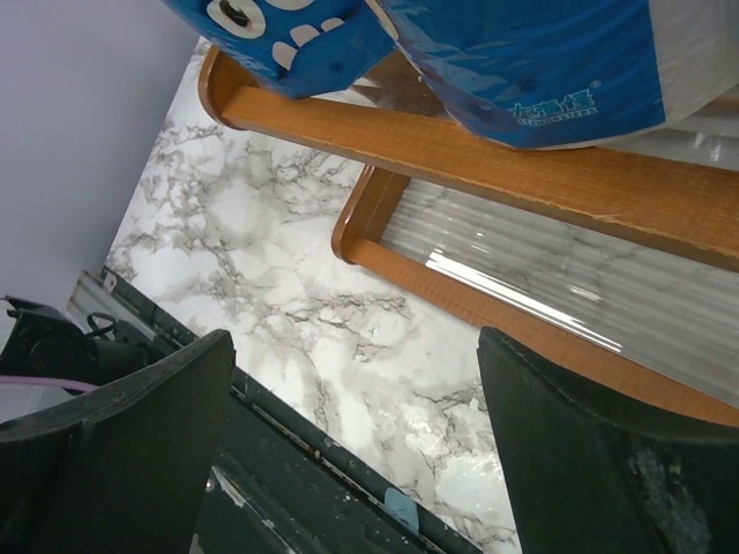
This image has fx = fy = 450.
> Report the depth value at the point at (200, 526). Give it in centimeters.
about 40 centimetres
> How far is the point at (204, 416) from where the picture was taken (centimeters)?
about 12 centimetres
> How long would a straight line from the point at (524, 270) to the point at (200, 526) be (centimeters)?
about 35 centimetres
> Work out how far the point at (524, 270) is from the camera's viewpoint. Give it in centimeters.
about 29 centimetres
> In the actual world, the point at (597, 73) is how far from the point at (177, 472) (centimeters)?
about 13 centimetres
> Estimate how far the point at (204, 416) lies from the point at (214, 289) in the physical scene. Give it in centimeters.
about 38 centimetres
